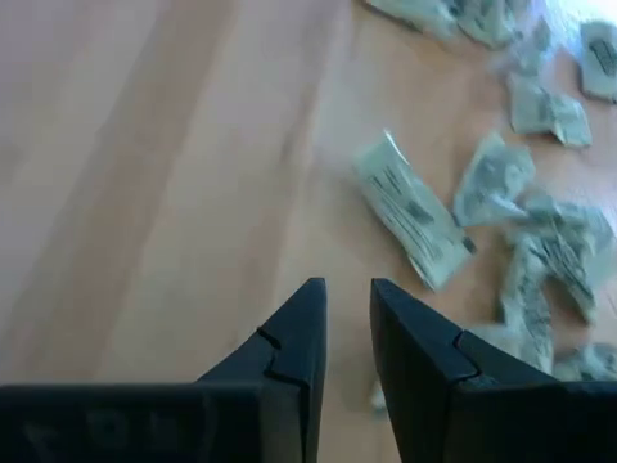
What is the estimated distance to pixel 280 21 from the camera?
0.622 ft

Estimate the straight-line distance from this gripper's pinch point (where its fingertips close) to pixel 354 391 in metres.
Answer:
0.042

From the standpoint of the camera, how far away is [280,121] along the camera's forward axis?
0.167m

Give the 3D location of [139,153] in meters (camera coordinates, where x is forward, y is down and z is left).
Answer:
(0.145, -0.027, 0.058)

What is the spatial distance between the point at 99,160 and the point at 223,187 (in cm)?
4.1

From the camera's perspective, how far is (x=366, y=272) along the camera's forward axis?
0.499 ft

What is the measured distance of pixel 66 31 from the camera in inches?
6.13

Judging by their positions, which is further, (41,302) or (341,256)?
(341,256)

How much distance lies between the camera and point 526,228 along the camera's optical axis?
173mm

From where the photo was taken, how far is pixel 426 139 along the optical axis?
0.612 feet

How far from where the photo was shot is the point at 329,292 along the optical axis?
0.145 m

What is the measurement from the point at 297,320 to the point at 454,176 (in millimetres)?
129

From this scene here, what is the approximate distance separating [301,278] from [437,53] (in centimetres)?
14.5

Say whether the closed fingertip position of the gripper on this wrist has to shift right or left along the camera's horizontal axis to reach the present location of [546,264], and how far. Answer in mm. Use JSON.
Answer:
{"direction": "right", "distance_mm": 81}

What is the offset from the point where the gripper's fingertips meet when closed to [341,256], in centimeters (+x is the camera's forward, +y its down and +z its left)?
(4.3, -0.9, 0.1)

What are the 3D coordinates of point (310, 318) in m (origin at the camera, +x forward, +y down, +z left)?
(0.081, 0.017, 0.000)

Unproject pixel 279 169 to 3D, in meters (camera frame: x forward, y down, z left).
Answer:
(0.159, -0.023, 0.011)

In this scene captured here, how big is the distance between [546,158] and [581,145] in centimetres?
2.7

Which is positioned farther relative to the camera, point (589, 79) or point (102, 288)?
point (589, 79)

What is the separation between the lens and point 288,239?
0.487ft

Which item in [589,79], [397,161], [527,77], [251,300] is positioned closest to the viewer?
[251,300]

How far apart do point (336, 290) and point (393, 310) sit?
0.062 metres

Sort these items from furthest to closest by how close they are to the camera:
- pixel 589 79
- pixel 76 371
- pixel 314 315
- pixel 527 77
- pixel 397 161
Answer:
1. pixel 589 79
2. pixel 527 77
3. pixel 397 161
4. pixel 76 371
5. pixel 314 315

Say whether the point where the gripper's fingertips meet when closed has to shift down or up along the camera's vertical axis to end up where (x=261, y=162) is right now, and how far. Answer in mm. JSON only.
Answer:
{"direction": "up", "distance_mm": 44}

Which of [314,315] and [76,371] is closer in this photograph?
[314,315]

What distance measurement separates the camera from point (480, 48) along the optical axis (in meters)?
0.225

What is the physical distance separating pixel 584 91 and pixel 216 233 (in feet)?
0.749
